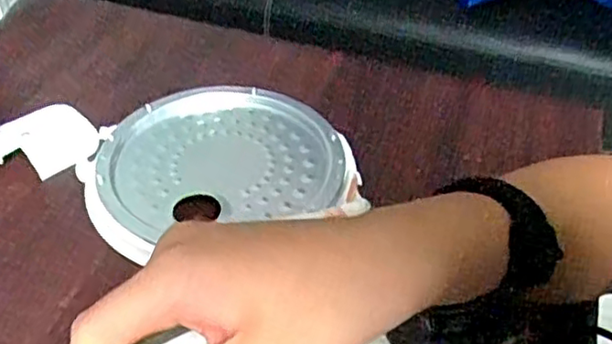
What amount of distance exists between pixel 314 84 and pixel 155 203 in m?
0.299

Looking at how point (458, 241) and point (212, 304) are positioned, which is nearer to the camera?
point (212, 304)

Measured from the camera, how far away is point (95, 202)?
465 millimetres

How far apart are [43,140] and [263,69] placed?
0.287 m

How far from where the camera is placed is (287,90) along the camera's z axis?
2.471 feet

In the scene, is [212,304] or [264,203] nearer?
[212,304]

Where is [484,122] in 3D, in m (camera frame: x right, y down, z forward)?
(0.175, -0.049, 0.637)

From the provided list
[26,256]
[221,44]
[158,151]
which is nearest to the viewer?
[26,256]

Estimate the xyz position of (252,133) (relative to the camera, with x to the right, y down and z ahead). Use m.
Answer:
(-0.044, -0.032, 0.530)

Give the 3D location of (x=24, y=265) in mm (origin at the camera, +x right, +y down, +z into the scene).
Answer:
(-193, 64, 441)

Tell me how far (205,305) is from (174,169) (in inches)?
11.33

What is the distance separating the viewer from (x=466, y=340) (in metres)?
0.349

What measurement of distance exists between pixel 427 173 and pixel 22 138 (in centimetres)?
42.9

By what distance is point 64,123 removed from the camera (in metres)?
0.543

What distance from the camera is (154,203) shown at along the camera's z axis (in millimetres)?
465

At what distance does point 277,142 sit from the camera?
52.0cm

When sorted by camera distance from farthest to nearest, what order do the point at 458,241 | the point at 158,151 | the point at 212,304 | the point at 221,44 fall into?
1. the point at 221,44
2. the point at 158,151
3. the point at 458,241
4. the point at 212,304

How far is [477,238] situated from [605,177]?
12.6 cm

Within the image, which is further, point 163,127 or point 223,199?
point 163,127

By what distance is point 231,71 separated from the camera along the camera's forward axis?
0.760m

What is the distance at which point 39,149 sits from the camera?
51.6cm

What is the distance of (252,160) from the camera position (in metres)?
0.506
